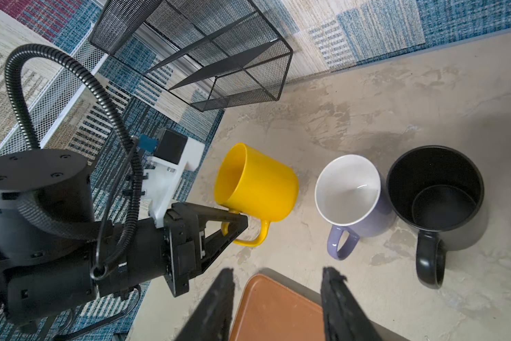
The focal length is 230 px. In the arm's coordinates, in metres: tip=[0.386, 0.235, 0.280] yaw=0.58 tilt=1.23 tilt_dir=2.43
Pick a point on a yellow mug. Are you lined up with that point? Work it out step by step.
Yellow mug: pixel (262, 190)
Going straight down, the gripper lands at: (419, 322)
Error right in the picture ≈ -0.102 m
Error up in the picture ≈ 0.123 m
Picture right, in the arm's axes = (cos(yaw), sin(yaw)) = (cos(0.58), sin(0.58)) = (0.836, 0.548)
Picture up, in the arm's axes = (-sin(yaw), cos(yaw)) = (-0.548, 0.836)
Move = error right · picture right + error up · picture up = -0.102 · (0.836, 0.548) + 0.123 · (-0.548, 0.836) = (-0.153, 0.047) m
New position = tip + move = (0.386, 0.235) + (-0.153, 0.047) = (0.233, 0.282) m
Length of the move = √((-0.153)² + 0.047²) = 0.160 m
Lined up (within 0.02 m)? 0.160 ≥ 0.02, so no
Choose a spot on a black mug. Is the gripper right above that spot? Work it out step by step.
Black mug: pixel (435, 194)
Going straight down, the gripper lands at: (419, 322)
Error right in the picture ≈ 0.064 m
Error up in the picture ≈ 0.124 m
Picture right, in the arm's axes = (cos(yaw), sin(yaw)) = (cos(0.58), sin(0.58)) = (0.836, 0.548)
Picture up, in the arm's axes = (-sin(yaw), cos(yaw)) = (-0.548, 0.836)
Move = error right · picture right + error up · picture up = 0.064 · (0.836, 0.548) + 0.124 · (-0.548, 0.836) = (-0.014, 0.139) m
New position = tip + move = (0.386, 0.235) + (-0.014, 0.139) = (0.372, 0.374) m
Length of the move = √((-0.014)² + 0.139²) = 0.140 m
Lined up (within 0.02 m)? 0.140 ≥ 0.02, so no
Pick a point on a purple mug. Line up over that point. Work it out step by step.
Purple mug: pixel (351, 194)
Going straight down, the gripper lands at: (419, 322)
Error right in the picture ≈ -0.041 m
Error up in the picture ≈ 0.158 m
Picture right, in the arm's axes = (cos(yaw), sin(yaw)) = (cos(0.58), sin(0.58)) = (0.836, 0.548)
Picture up, in the arm's axes = (-sin(yaw), cos(yaw)) = (-0.548, 0.836)
Move = error right · picture right + error up · picture up = -0.041 · (0.836, 0.548) + 0.158 · (-0.548, 0.836) = (-0.121, 0.110) m
New position = tip + move = (0.386, 0.235) + (-0.121, 0.110) = (0.265, 0.345) m
Length of the move = √((-0.121)² + 0.110²) = 0.164 m
Already lined up (within 0.02 m)? 0.164 ≥ 0.02, so no
